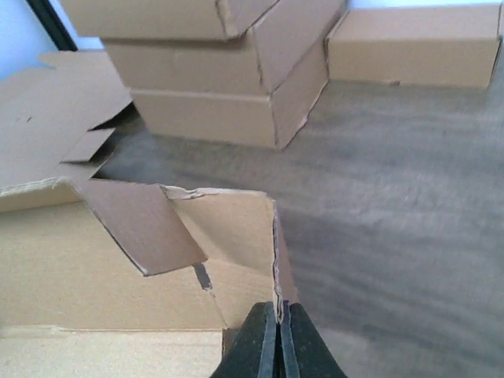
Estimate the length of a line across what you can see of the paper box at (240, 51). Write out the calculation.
Real span: about 24.9 cm
Edges: (125, 82), (330, 27)
Span in the image = sqrt((330 - 125)^2 + (82 - 27)^2) = 212 px
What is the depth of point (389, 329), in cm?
22.0
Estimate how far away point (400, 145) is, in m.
0.33
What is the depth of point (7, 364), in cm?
23.3
